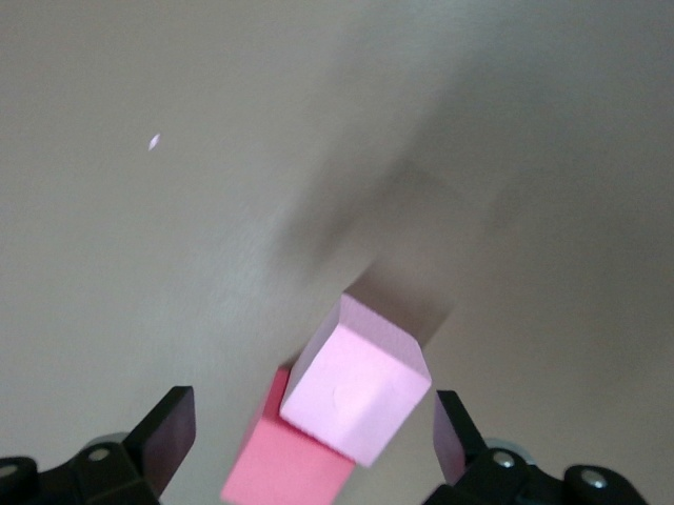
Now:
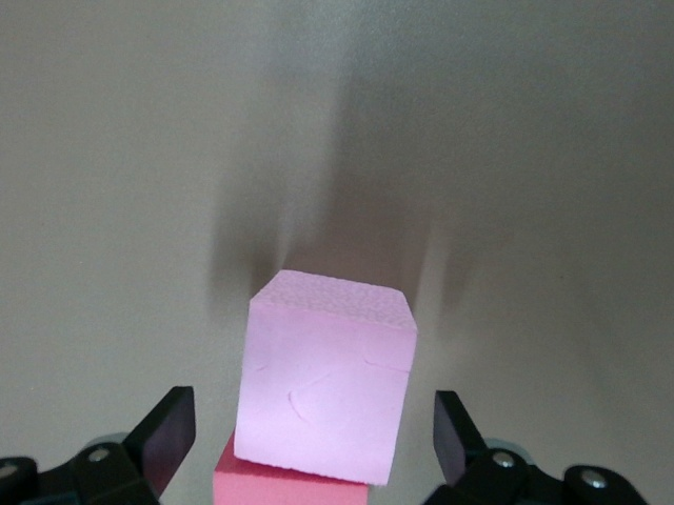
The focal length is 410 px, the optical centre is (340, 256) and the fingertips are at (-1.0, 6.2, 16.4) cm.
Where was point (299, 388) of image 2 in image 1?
[341, 387]
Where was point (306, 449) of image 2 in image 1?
[329, 428]
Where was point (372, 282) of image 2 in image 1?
[403, 327]
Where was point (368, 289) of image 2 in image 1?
[399, 332]
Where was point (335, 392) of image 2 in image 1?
[363, 399]
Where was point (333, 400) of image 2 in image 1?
[360, 403]
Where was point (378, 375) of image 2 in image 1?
[396, 399]
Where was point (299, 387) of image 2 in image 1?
[342, 386]
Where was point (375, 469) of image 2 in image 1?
[366, 455]
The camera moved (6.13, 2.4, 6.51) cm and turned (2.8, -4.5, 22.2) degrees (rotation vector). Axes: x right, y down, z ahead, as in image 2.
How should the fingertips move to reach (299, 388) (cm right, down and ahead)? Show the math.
Same point in image 1: (341, 387)
Lens distortion: small
Without the rotation = (341, 387) rotated by (-2.8, 4.5, -22.2) degrees = (427, 393)
Disparity in x = 427 - 299 = 128 px
Pixels from centre = 427 - 340 = 87 px
Depth = (focal length * move right - pixels from centre * move ahead) / disparity = (410 * 6.13 - 87 * 6.51) / 128 = (2513.3 - 566.37) / 128 = 1946.93 / 128 = 15.2 cm
Right of the camera = (x - centre x) * depth / focal length = (299 - 340) * 15.2 / 410 = -1.5 cm
Down from the camera = (y - centre y) * depth / focal length = (388 - 256) * 15.2 / 410 = 4.9 cm
From the fingertips = (right, down, depth) - fingertips = (-1.5, 4.9, 15.2) - (-1.0, 6.2, 16.4) = (-0.5, -1.3, -1.2) cm
Between the fingers? maybe
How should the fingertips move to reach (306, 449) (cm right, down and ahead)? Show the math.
Same point in image 1: (329, 428)
Lens distortion: small
Without the rotation = (329, 428) rotated by (-2.8, 4.5, -22.2) degrees = (432, 438)
Disparity in x = 432 - 306 = 126 px
Pixels from centre = 432 - 340 = 92 px
Depth = (focal length * move right - pixels from centre * move ahead) / disparity = (410 * 6.13 - 92 * 6.51) / 126 = (2513.3 - 598.92) / 126 = 1914.38 / 126 = 15.2 cm
Right of the camera = (x - centre x) * depth / focal length = (306 - 340) * 15.2 / 410 = -1.3 cm
Down from the camera = (y - centre y) * depth / focal length = (449 - 256) * 15.2 / 410 = 7.2 cm
From the fingertips = (right, down, depth) - fingertips = (-1.3, 7.2, 15.2) - (-1.0, 6.2, 16.4) = (-0.3, 1.0, -1.2) cm
Between the fingers? yes
